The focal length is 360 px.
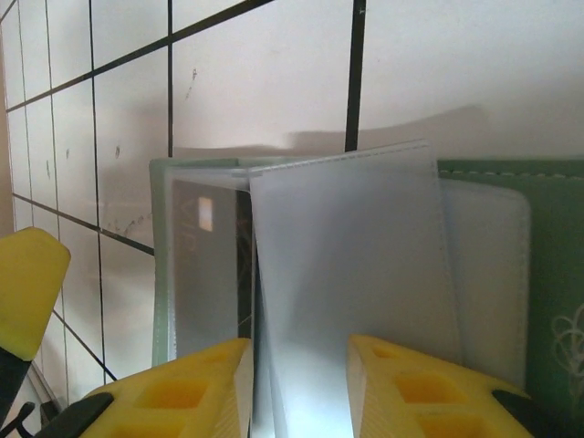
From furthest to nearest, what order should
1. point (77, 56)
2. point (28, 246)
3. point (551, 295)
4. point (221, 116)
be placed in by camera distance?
point (77, 56), point (221, 116), point (28, 246), point (551, 295)

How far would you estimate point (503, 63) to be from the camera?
0.071m

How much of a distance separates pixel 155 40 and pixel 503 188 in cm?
16.3

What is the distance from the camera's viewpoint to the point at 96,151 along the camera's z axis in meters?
0.233

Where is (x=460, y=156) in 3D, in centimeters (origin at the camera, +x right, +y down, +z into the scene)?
(3.7, -1.4, 7.8)

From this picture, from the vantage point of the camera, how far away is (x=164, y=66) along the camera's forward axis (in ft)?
0.535

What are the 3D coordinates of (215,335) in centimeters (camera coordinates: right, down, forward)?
(-2.8, 4.2, 13.5)

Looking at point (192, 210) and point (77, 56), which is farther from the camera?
point (77, 56)

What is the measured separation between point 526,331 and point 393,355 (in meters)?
0.027

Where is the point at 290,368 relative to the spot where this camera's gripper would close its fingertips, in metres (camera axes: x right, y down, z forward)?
(-0.002, 0.010, 0.016)

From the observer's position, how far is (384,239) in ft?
0.282

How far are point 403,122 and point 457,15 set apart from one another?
2.4 centimetres

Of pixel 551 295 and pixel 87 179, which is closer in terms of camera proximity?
pixel 551 295

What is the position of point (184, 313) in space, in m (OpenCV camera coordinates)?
(-0.045, 0.038, 0.150)

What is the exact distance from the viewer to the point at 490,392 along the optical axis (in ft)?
0.203

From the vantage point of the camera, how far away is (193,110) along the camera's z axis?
0.149 meters

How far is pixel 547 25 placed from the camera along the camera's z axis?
0.066 metres

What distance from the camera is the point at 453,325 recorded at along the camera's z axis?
0.258 feet

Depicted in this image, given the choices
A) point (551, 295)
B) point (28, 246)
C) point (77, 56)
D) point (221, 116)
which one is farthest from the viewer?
point (77, 56)

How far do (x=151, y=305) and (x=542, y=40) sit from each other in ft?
0.633

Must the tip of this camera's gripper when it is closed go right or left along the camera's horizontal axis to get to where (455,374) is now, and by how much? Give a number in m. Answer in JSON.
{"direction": "right", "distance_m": 0.029}

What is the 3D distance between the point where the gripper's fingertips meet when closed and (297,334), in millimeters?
13

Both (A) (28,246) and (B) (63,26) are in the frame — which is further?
(B) (63,26)

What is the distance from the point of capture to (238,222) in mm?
120

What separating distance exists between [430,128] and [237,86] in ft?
0.243

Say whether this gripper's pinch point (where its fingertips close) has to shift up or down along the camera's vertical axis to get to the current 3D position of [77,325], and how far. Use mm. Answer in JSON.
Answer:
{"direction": "down", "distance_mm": 50}
